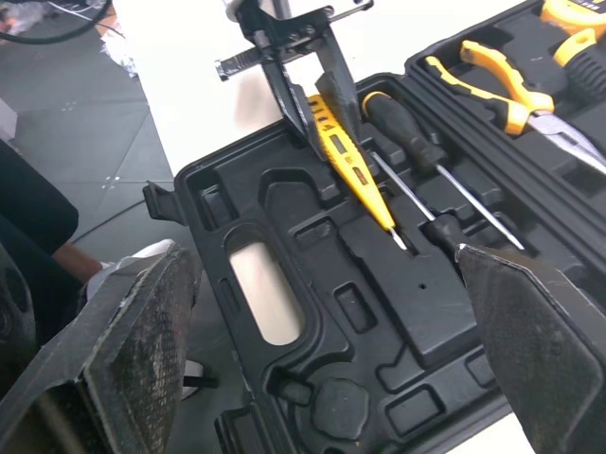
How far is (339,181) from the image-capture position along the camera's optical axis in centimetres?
25.8

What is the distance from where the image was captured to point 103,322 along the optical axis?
2.40 inches

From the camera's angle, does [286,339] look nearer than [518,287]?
No

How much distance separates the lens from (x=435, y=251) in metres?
0.213

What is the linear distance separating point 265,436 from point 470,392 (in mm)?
100

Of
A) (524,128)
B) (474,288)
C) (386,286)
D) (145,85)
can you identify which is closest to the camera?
(474,288)

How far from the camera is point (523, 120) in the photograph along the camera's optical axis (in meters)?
0.243

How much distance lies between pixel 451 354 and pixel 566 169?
5.31 inches

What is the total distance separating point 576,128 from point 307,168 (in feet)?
0.573

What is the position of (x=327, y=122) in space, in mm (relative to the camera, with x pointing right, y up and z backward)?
(19, 75, -268)

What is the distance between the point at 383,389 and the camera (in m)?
0.187

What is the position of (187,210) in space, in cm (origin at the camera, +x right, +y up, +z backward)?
(-7.9, 1.1, -25.9)

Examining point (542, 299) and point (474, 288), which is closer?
point (542, 299)

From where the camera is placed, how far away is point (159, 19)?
486 millimetres

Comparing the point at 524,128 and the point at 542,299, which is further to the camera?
the point at 524,128

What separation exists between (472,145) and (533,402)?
0.203 metres

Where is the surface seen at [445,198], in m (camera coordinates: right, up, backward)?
(0.090, 0.018, -0.231)

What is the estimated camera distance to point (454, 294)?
0.198 m

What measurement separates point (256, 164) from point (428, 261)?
142 mm

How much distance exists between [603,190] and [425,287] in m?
0.115

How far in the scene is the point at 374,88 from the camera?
29.3cm

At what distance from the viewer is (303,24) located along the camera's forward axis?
253 millimetres

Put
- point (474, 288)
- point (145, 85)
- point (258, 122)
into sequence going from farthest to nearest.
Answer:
point (145, 85), point (258, 122), point (474, 288)
